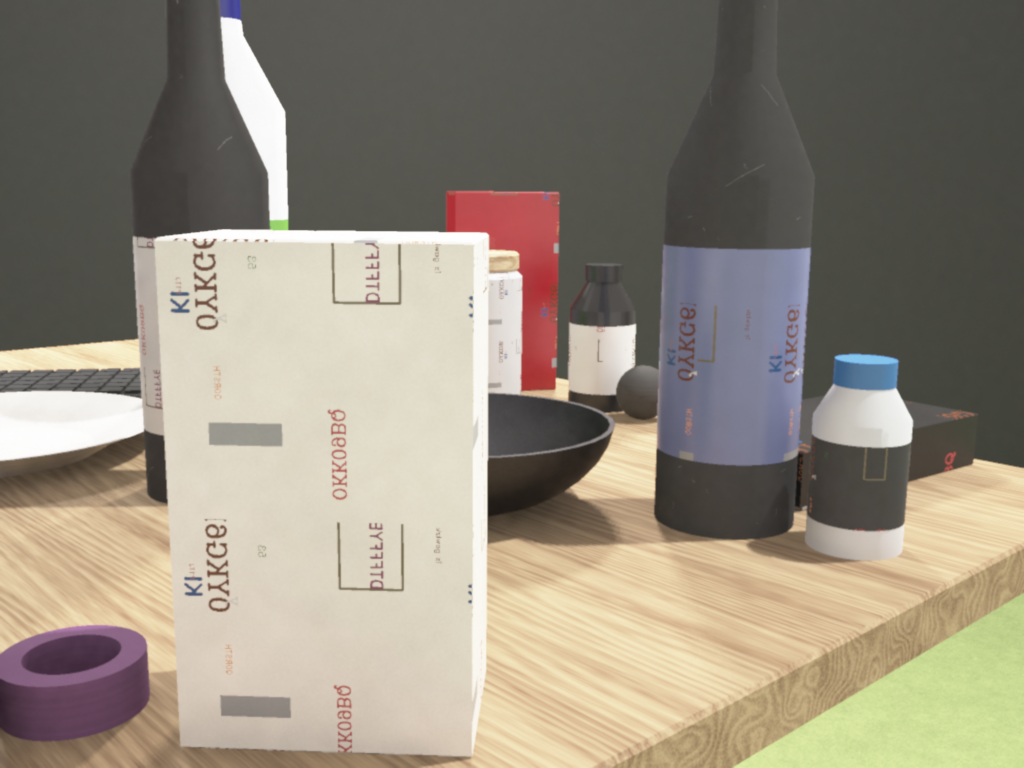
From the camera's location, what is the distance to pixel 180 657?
33.1cm

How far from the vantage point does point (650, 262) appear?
3.314 metres

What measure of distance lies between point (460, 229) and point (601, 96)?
241.2cm

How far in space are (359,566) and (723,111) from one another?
1.039 ft

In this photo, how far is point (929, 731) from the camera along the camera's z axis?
6.703 feet

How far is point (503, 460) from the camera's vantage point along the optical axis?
0.524m

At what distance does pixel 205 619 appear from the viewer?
1.076 feet

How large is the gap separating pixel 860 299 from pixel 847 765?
198.5cm

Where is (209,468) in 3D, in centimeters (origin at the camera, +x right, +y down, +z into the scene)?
(-9.2, 2.6, 31.9)

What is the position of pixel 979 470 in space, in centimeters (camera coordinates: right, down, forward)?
(30.7, 5.7, 68.7)

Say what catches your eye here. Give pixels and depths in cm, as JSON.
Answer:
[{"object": "bottle", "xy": [600, 338], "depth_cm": 84.3}]

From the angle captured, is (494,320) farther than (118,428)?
Yes

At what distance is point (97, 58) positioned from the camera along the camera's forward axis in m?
2.780

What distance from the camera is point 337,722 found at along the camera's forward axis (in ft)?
1.089

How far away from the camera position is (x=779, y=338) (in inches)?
20.83

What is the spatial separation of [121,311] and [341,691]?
109.99 inches

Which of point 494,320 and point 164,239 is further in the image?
point 494,320
